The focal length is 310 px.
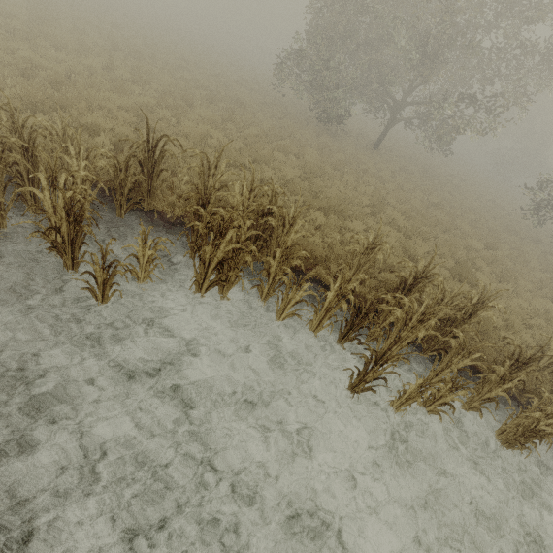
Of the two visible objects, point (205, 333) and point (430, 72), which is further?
point (430, 72)

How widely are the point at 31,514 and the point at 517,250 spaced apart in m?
18.6

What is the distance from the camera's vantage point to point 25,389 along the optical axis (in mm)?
3735

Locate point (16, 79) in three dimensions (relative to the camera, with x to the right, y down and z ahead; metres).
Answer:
(-7.00, -5.34, 8.73)

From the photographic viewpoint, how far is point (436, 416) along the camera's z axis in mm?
5563

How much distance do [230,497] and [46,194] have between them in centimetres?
477

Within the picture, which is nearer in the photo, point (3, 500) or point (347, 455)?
point (3, 500)

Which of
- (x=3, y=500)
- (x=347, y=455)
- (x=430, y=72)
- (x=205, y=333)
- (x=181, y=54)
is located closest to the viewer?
(x=3, y=500)

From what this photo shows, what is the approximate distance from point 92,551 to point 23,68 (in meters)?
12.7

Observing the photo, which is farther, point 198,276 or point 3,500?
point 198,276

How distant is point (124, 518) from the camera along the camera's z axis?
3194mm

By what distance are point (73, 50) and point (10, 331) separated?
549 inches

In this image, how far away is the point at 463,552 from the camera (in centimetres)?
404

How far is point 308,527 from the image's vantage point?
3.68m

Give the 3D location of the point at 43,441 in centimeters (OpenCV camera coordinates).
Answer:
(-251, 178, 343)

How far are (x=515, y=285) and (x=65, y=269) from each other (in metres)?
13.7

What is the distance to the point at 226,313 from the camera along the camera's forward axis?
224 inches

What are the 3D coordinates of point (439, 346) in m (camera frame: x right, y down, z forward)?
(3.38, 1.45, 6.26)

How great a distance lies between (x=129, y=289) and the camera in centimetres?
535

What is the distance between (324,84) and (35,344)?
19291mm

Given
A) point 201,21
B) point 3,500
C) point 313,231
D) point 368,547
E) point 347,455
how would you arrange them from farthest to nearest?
point 201,21 > point 313,231 > point 347,455 > point 368,547 > point 3,500

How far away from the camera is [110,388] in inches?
160

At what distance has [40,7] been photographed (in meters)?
17.1
